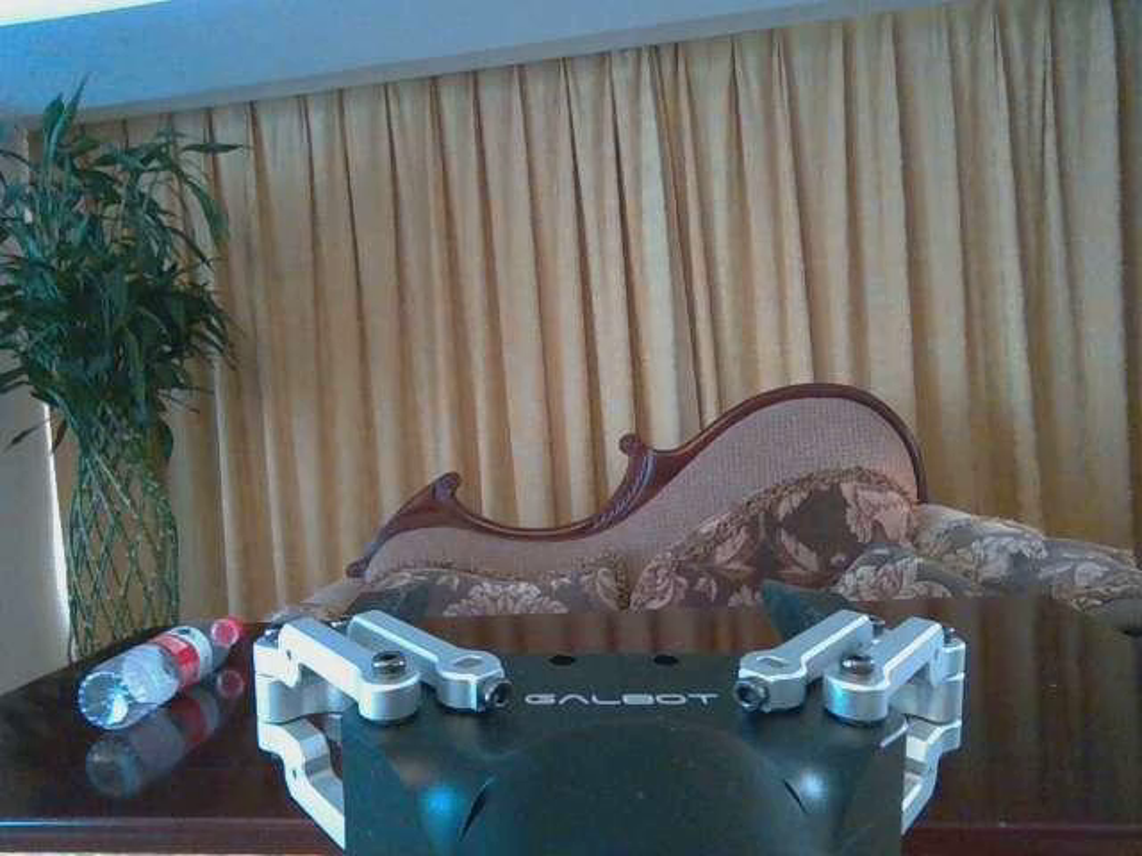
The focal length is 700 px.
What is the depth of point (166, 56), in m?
2.243
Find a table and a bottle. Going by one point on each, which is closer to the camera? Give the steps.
Table: at (1035, 716), depth: about 55.7 cm
Bottle: at (154, 671), depth: about 68.5 cm
Comparison: 55.7 < 68.5
Answer: table
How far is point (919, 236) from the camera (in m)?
2.474
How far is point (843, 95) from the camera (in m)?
2.495
